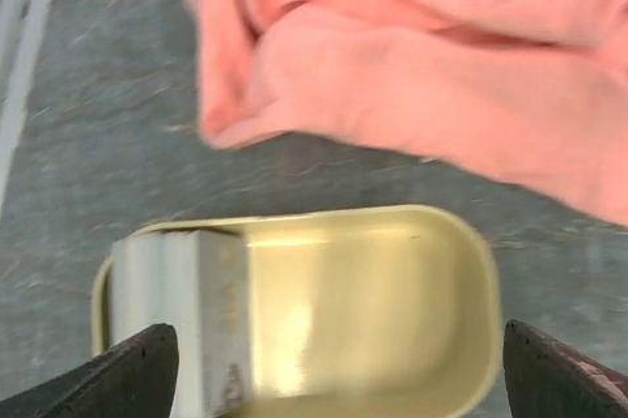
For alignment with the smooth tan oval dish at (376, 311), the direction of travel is right.
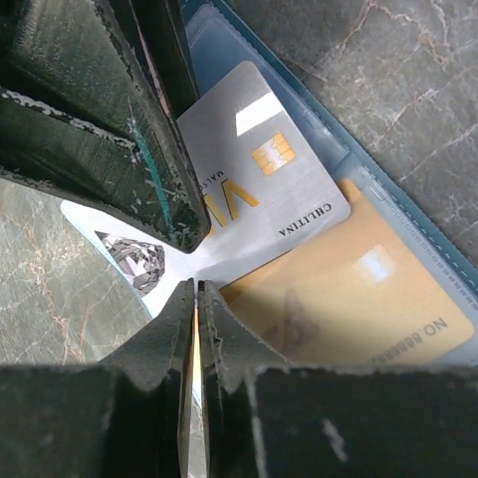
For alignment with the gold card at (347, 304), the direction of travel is right.
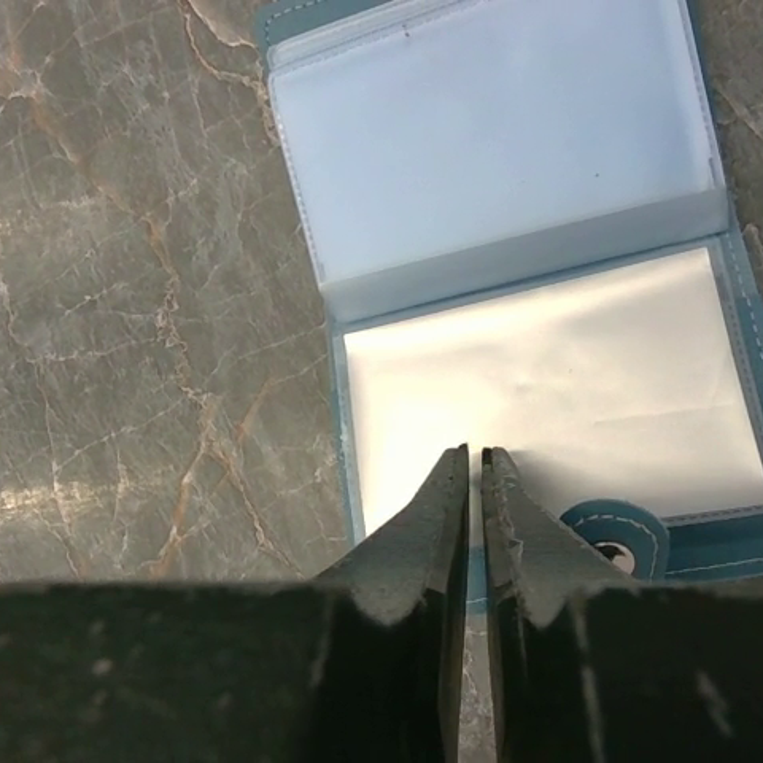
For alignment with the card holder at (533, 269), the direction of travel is right.
